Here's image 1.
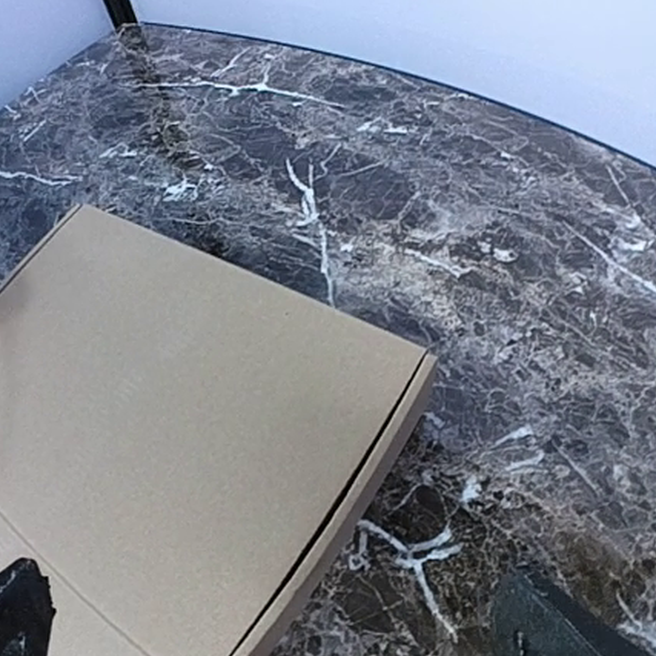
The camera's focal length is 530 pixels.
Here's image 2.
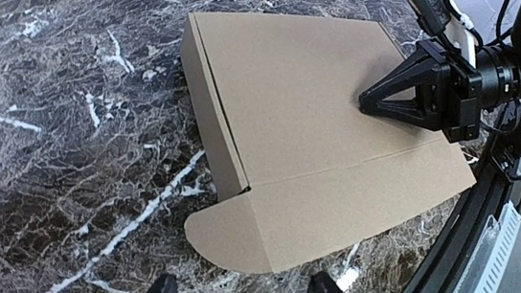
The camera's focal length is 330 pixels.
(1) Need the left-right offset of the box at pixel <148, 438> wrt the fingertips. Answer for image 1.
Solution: left: 5.8 cm
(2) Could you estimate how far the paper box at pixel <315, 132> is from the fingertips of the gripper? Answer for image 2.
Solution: 18.6 cm
